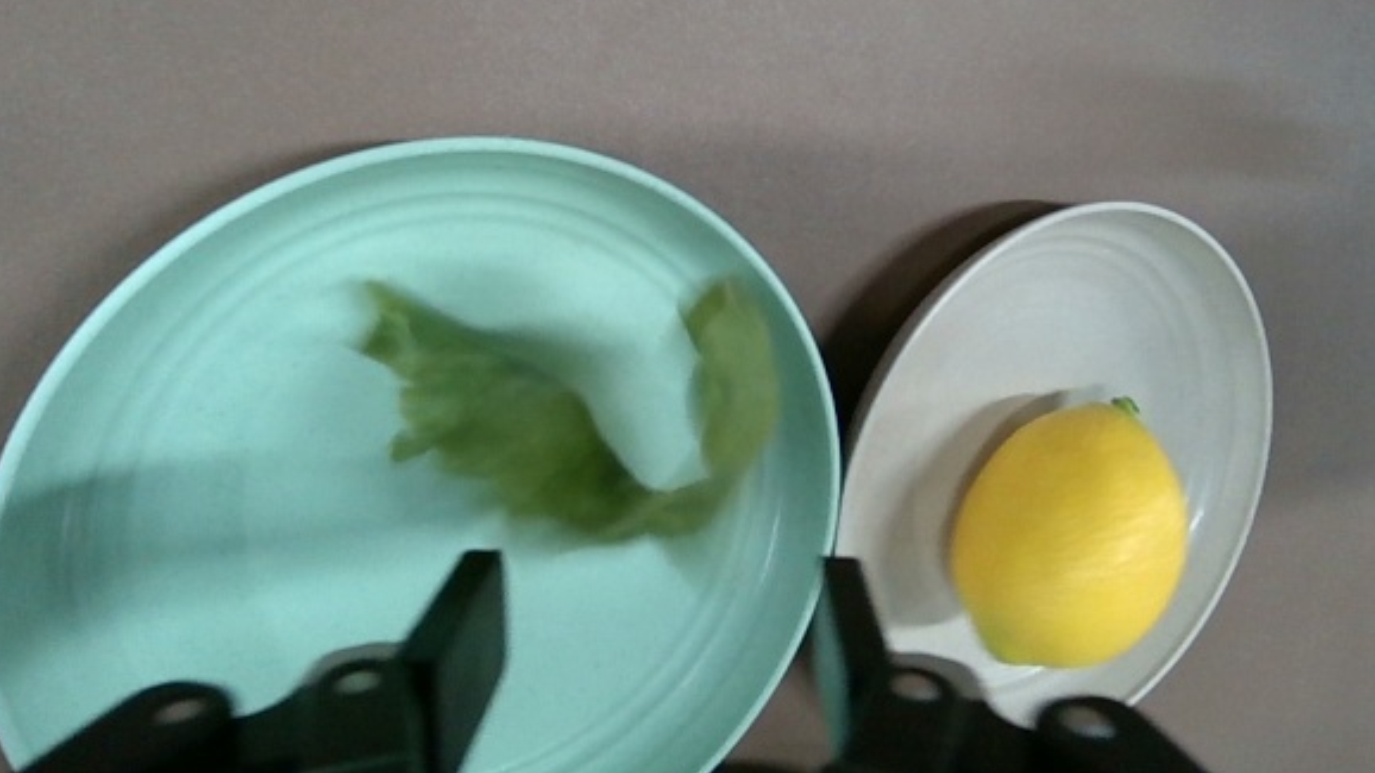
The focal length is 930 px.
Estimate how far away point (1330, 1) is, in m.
0.358
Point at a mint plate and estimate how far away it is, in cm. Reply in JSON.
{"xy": [139, 410], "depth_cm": 19.1}
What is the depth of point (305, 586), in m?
0.219
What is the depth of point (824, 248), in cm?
27.4
